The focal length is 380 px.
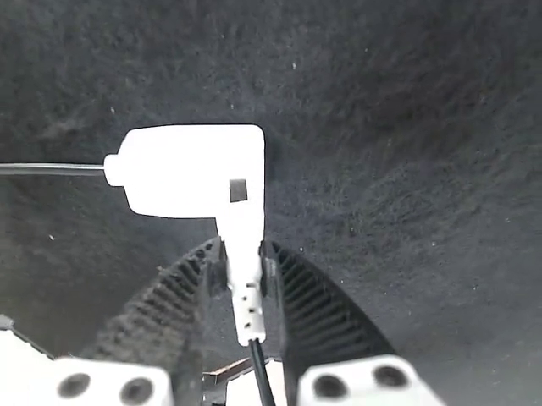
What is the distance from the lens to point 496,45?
117 millimetres

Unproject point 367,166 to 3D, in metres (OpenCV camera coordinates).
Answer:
(0.039, -0.012, 0.148)

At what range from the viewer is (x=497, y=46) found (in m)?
0.12

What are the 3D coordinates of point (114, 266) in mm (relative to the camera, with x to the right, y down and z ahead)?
(-75, 35, 192)

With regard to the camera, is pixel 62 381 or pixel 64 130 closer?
pixel 62 381

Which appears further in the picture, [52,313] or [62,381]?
[52,313]

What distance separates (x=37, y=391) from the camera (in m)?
0.07

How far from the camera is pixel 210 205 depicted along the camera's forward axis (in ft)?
0.45

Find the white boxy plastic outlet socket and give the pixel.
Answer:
[190, 172]

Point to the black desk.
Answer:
(406, 127)

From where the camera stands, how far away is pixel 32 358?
0.25 m

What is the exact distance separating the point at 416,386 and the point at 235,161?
81 millimetres

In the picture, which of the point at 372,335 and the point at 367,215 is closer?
the point at 372,335

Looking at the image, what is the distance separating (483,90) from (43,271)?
20.9cm

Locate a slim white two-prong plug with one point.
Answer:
[246,305]

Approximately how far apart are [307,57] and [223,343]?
0.620ft

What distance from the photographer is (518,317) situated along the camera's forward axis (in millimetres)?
218

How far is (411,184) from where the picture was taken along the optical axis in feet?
0.50

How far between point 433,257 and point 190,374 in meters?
0.14

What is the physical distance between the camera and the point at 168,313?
9.4 centimetres
